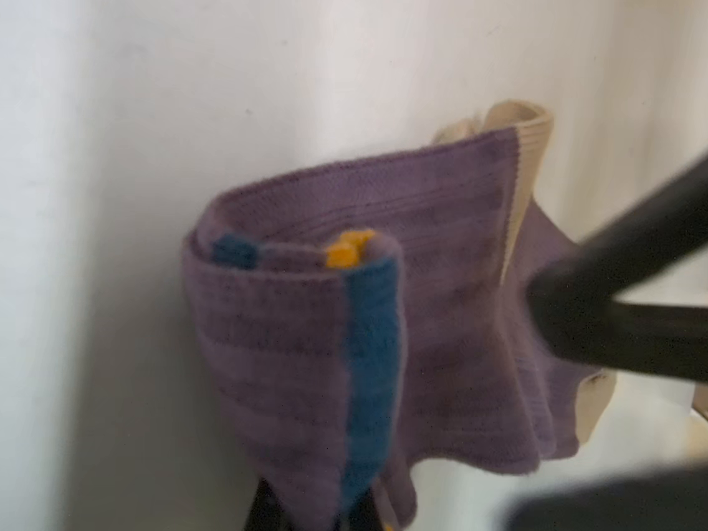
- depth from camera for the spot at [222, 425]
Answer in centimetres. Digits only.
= 9.3
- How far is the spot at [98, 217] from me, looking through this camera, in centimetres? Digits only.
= 6.8
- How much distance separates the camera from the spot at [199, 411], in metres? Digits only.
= 0.089
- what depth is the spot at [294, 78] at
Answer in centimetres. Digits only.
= 9.0
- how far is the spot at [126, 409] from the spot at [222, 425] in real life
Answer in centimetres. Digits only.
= 2.2
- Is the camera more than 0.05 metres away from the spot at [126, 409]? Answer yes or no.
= yes
